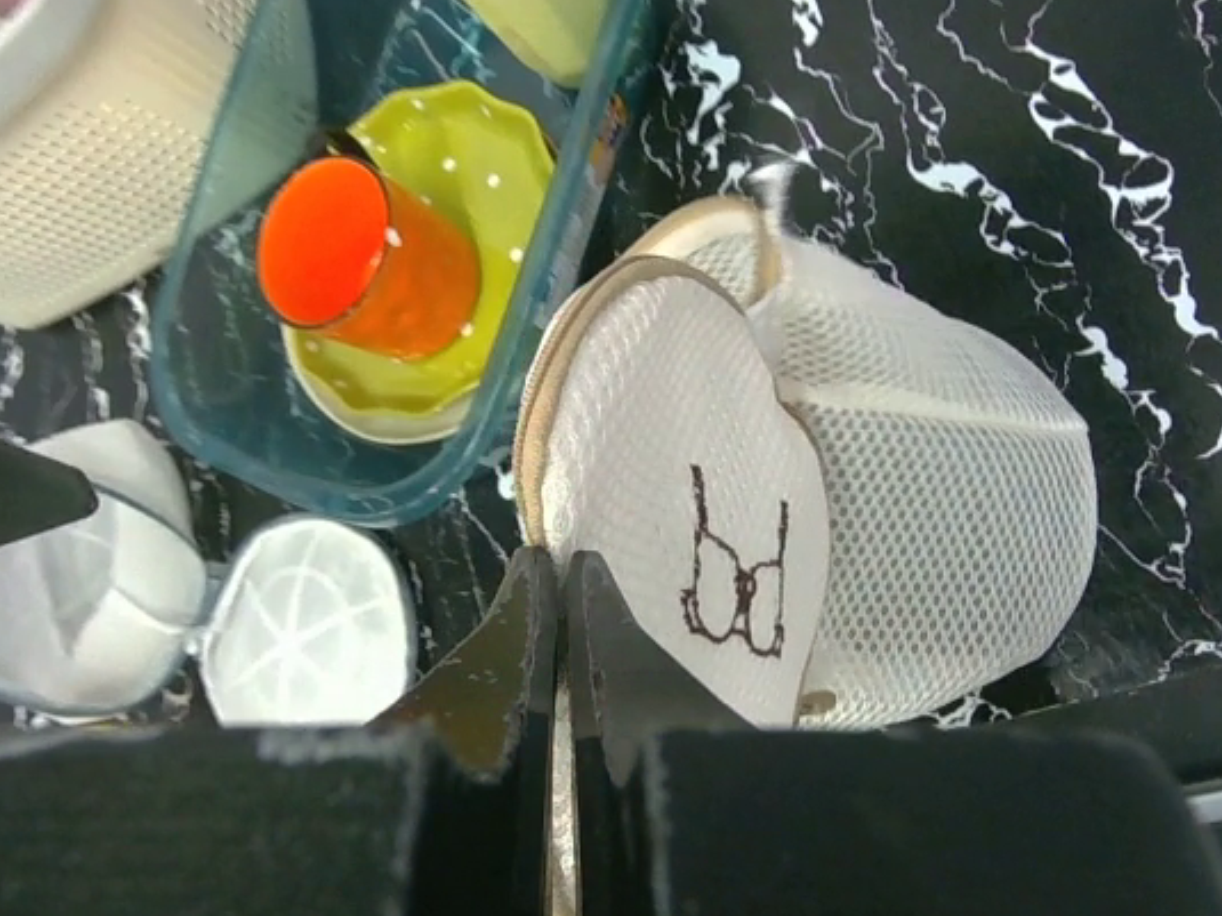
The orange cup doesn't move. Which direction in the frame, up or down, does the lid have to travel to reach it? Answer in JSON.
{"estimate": "up"}
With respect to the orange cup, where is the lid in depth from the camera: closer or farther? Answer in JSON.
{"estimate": "closer"}
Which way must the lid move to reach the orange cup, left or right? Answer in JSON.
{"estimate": "left"}
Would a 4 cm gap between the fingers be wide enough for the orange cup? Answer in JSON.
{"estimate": false}
